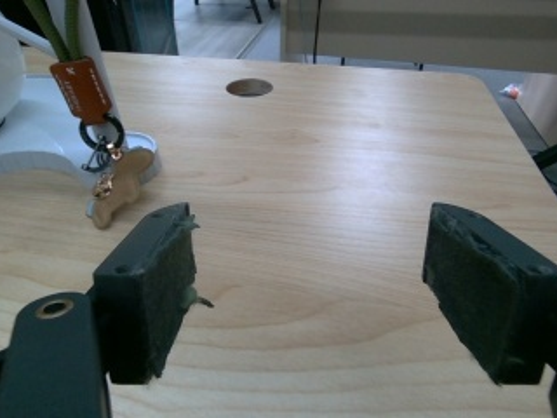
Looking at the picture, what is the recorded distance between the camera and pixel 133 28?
4.745ft

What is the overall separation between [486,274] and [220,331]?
0.130m

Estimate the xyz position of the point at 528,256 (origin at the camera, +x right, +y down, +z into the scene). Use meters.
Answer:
(0.047, 0.009, 0.071)

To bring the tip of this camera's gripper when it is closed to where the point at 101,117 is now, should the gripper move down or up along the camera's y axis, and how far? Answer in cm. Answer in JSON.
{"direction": "up", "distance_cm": 6.1}

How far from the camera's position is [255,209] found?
245 millimetres

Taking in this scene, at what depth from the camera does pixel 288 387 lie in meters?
0.157

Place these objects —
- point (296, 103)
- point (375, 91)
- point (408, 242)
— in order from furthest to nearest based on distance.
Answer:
point (375, 91), point (296, 103), point (408, 242)

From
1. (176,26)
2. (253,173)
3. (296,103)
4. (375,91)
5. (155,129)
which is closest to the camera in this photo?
(253,173)

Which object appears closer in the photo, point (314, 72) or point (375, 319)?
point (375, 319)

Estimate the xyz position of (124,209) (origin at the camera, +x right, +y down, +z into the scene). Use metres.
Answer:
(-0.099, 0.001, 0.244)

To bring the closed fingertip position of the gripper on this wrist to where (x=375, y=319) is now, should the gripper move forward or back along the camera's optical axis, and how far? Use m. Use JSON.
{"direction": "forward", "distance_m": 0.070}

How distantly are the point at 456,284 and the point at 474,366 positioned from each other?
0.343 feet

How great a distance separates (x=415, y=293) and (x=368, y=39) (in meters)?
1.401

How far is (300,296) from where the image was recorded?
192mm

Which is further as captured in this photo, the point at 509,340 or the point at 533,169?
the point at 533,169

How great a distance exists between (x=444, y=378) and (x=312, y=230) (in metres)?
0.104

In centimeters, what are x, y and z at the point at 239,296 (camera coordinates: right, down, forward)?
(-2.0, 4.5, 19.2)

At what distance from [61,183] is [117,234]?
2.98 inches

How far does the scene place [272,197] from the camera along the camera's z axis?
0.255 metres

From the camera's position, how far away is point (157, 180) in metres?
0.269

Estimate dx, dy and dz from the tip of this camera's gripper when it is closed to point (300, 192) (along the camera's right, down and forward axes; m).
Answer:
(0.006, -0.018, 0.147)

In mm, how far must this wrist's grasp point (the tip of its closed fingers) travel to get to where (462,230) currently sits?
43

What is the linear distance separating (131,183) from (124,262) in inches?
6.89

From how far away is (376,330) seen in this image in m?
0.178

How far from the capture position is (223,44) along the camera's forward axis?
2.626 meters

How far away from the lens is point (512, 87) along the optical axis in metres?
1.967
